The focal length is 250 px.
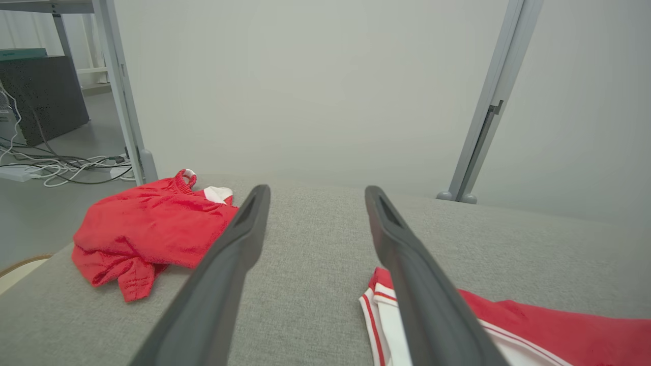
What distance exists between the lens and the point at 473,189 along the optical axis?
699mm

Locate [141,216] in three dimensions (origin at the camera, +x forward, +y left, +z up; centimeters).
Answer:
(27.1, 20.5, -4.3)

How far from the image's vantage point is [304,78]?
0.64 metres

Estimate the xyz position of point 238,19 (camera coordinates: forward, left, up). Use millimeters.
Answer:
(599, 216, 389)

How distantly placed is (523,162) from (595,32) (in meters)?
0.32

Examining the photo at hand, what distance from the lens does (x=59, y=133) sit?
140.7 cm

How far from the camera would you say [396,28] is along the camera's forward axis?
55.5 centimetres

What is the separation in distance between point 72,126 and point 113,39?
131.6cm

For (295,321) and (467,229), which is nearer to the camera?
(295,321)

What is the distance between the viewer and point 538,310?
222mm

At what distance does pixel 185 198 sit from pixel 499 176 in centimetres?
74.0

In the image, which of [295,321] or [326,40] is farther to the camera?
[326,40]

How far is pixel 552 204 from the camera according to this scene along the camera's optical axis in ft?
2.21

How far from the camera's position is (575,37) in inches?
19.89

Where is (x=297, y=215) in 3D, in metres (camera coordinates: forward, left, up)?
(0.348, 0.040, -0.053)

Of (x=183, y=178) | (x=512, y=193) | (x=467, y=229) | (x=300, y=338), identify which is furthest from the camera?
(x=512, y=193)

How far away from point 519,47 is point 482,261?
52.4cm

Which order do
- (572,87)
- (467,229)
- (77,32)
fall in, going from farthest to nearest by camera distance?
(77,32) → (572,87) → (467,229)

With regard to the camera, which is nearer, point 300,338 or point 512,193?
point 300,338

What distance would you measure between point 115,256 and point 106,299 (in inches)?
1.51

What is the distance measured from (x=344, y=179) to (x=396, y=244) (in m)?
0.67

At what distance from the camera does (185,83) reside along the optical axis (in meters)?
0.69

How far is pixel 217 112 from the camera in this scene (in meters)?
0.71
